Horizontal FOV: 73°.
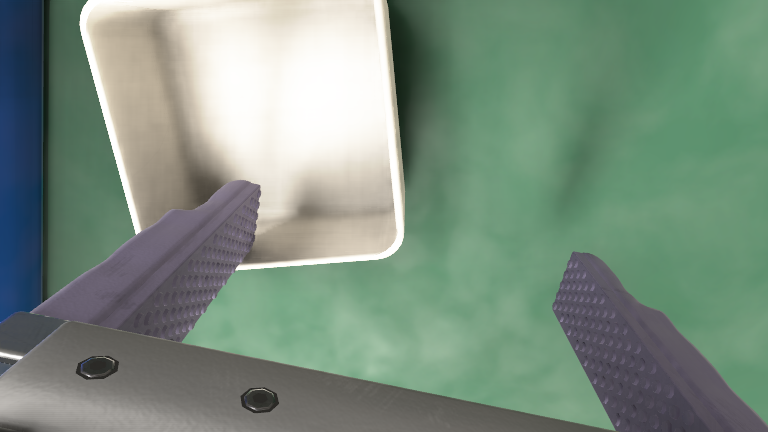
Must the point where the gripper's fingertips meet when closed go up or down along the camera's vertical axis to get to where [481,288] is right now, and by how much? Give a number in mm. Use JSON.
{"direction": "down", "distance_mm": 21}

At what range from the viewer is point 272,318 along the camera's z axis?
9.44 inches

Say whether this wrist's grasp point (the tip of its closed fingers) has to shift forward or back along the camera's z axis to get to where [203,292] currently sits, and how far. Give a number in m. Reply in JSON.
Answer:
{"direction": "back", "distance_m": 0.049}

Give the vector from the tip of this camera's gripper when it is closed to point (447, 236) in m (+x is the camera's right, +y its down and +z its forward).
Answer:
(0.018, -0.003, 0.038)

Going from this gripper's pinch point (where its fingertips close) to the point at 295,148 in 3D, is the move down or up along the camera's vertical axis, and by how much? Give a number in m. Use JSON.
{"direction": "up", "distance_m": 0.039}

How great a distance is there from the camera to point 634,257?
0.222 meters

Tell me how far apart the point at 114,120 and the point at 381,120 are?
0.094 m

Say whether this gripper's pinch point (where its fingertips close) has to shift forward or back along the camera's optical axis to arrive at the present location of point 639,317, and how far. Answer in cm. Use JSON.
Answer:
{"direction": "back", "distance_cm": 4.6}

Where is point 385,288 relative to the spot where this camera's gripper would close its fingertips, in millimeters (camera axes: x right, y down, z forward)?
(-9, 21, 47)

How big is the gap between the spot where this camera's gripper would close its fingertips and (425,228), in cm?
3.8

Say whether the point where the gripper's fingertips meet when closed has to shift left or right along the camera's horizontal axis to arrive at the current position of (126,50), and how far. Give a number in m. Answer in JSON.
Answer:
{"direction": "left", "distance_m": 0.095}

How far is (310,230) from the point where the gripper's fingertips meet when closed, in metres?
0.041

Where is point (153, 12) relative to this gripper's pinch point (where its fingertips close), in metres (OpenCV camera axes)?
(-0.092, -0.084, 0.001)

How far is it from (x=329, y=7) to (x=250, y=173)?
7.3 cm

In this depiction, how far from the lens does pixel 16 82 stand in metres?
0.190

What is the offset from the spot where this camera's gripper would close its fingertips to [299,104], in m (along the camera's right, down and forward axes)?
(-0.043, -0.055, 0.019)

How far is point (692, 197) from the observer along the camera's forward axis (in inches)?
8.36

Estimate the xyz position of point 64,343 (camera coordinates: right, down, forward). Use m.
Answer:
(-0.042, 0.017, 0.068)

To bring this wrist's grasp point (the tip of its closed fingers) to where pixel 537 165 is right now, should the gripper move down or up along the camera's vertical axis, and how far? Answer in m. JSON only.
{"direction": "up", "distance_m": 0.032}

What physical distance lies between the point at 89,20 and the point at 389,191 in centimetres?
11.8
